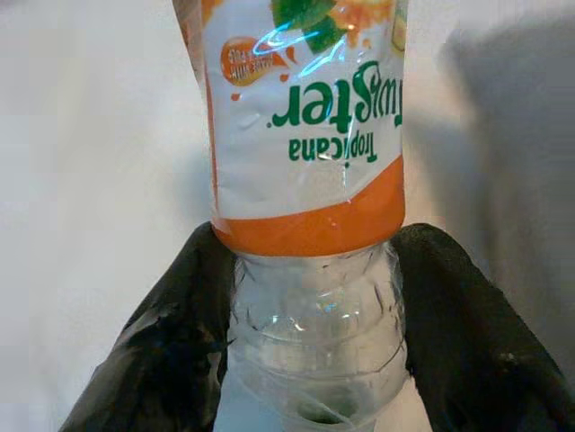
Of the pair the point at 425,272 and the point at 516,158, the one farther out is the point at 516,158.
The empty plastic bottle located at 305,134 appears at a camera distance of 6.5 centimetres.
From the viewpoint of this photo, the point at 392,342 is 7.8 centimetres away.
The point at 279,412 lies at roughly 8.1 centimetres from the camera.
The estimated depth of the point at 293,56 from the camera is 6.3 centimetres.
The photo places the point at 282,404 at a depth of 8.1 centimetres.
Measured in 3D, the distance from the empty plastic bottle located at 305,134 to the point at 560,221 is 10.5 centimetres.
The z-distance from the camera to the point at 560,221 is 12.1 centimetres.
